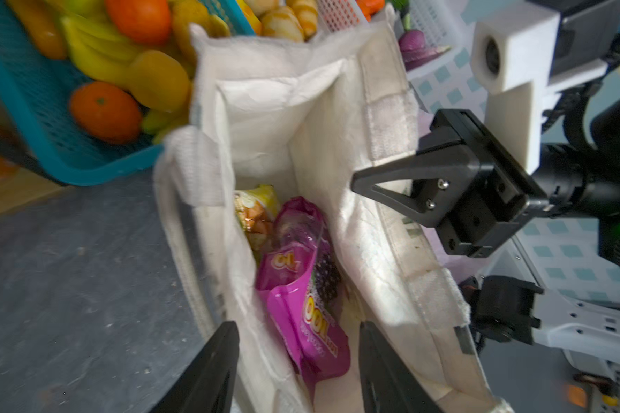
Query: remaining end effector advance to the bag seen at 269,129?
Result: 7.0 inches.
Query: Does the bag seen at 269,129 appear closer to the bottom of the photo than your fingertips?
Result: No.
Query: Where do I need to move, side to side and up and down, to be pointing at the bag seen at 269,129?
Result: 1.0 inches left, 1.7 inches up.
